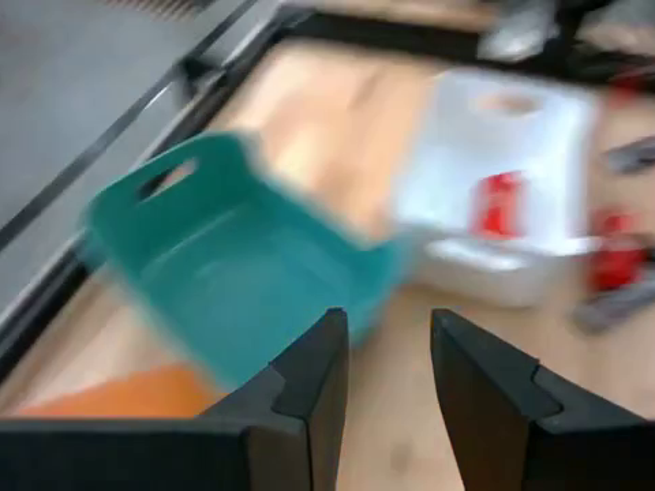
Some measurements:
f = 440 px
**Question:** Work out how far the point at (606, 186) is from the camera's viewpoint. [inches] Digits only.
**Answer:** 16.4

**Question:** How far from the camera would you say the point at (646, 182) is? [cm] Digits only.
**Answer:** 41.8

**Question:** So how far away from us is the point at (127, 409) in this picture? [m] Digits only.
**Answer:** 0.241

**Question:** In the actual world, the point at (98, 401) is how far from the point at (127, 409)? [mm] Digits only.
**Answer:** 16

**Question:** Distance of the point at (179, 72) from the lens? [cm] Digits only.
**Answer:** 53.1

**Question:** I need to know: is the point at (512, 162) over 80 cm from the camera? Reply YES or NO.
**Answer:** NO

